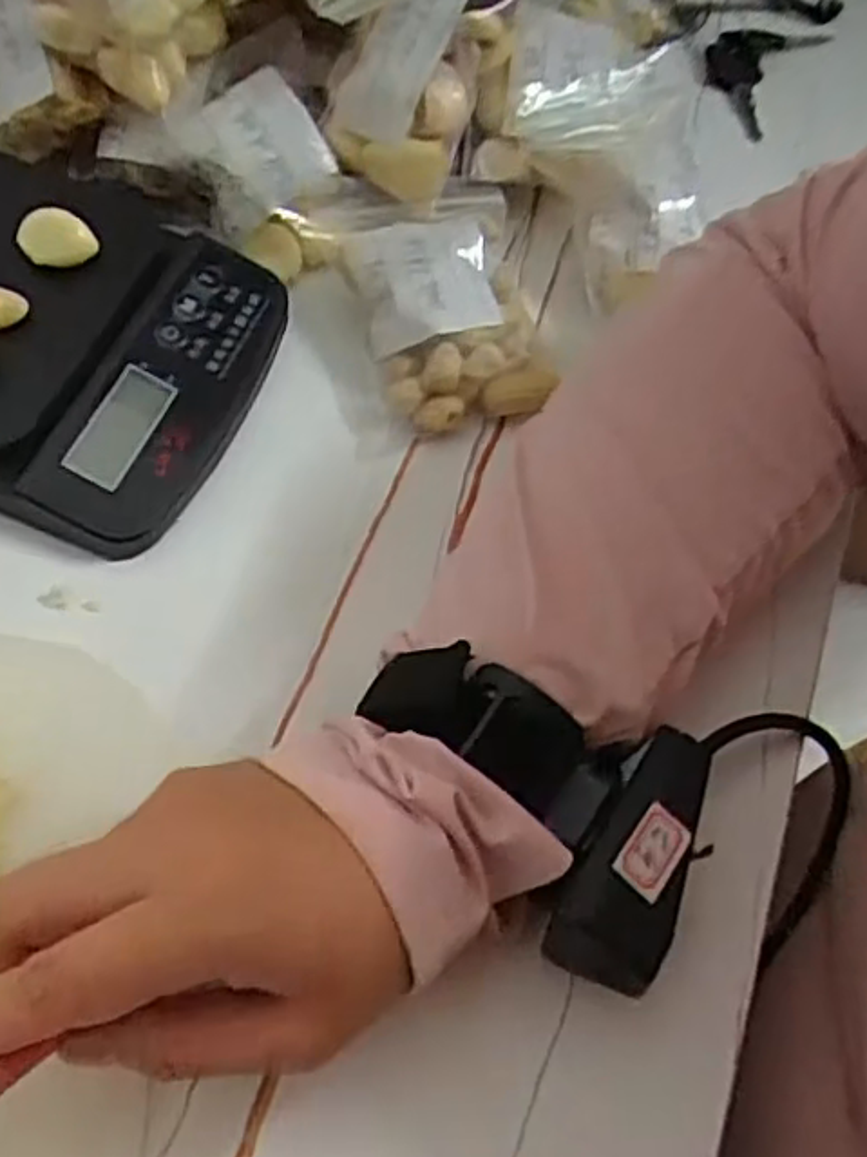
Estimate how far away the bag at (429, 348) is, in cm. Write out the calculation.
Edges: (319, 358), (547, 358)
True size ≈ 8.7 cm
Size in pixels = 547 − 319 = 228 px
Focal length ≈ 1010 px
Depth = focal length × true size / size in pixels = 1010 × 8.7 / 228 = 38.5 cm
